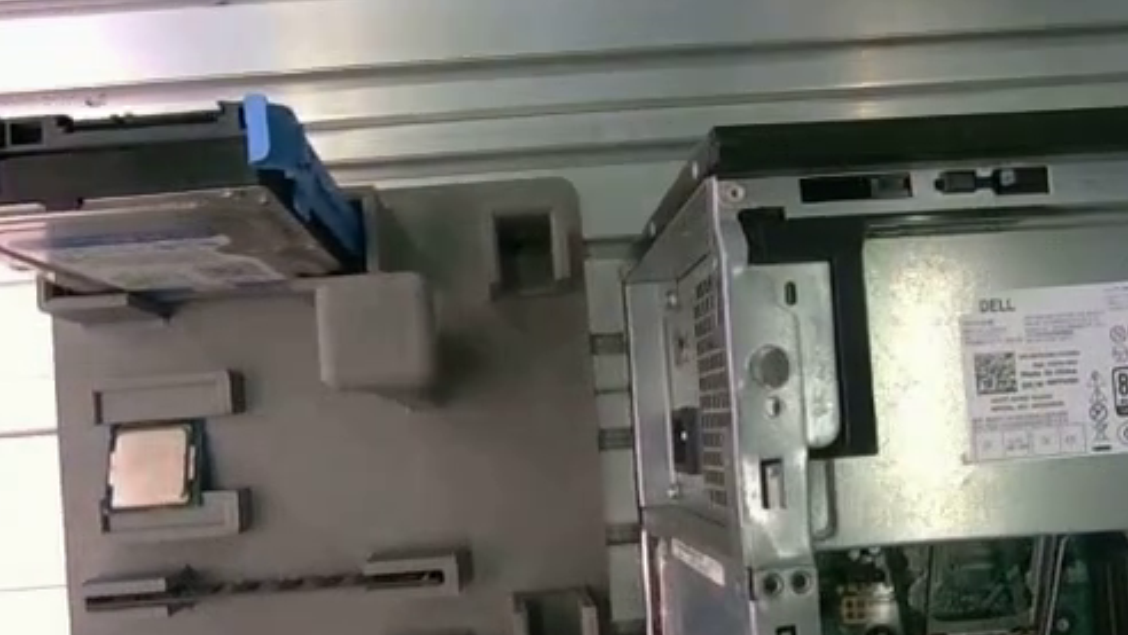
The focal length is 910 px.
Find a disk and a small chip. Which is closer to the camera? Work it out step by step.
Disk: pixel (95, 209), depth ~ 22.6 cm
Small chip: pixel (157, 468), depth ~ 35.6 cm
Comparison: 22.6 < 35.6
Answer: disk
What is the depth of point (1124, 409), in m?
0.223
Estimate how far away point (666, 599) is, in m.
0.318
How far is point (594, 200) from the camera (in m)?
0.383
